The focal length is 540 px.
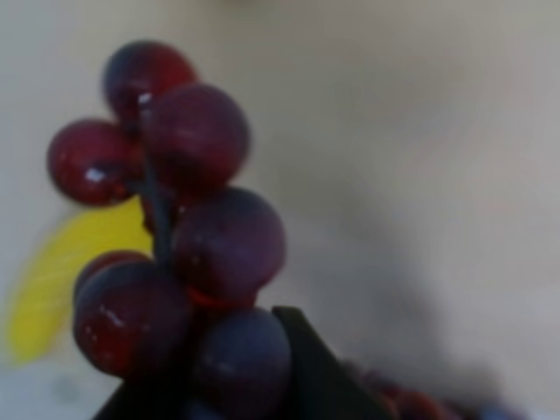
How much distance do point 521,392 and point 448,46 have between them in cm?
16.1

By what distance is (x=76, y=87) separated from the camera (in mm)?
330

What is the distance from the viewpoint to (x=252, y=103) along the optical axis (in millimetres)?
287

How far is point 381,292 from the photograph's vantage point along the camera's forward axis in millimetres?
270

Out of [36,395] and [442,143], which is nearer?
[442,143]

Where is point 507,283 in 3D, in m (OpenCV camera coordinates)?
(0.101, 0.028, 0.245)

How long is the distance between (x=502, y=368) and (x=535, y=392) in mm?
16

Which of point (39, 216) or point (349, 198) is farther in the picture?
point (39, 216)

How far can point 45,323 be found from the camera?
0.339 m

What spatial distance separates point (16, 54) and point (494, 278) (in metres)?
0.316

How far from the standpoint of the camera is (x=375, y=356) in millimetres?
274

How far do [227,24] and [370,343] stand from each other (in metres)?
0.183

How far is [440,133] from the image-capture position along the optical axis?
250 mm

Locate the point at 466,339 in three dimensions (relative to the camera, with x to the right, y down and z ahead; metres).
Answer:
(0.086, 0.056, 0.255)

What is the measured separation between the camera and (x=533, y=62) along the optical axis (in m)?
0.231

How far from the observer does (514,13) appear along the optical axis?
23.2cm

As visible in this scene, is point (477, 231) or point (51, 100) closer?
point (477, 231)

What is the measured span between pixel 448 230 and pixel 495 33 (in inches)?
3.50

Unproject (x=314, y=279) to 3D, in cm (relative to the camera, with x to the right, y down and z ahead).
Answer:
(1.5, 3.1, 28.3)

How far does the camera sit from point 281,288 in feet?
0.958

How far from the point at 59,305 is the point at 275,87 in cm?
18.6
